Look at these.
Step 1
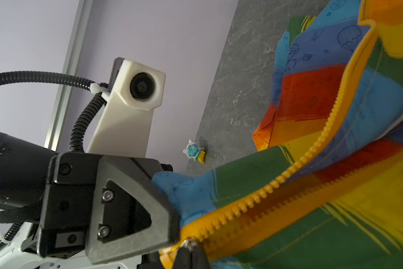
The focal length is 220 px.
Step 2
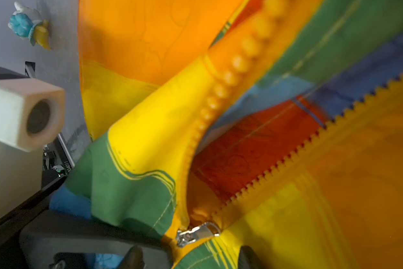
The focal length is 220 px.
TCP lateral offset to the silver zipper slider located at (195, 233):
Right: 4 mm
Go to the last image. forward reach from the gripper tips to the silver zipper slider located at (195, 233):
13 mm
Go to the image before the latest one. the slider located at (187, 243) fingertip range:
9 mm
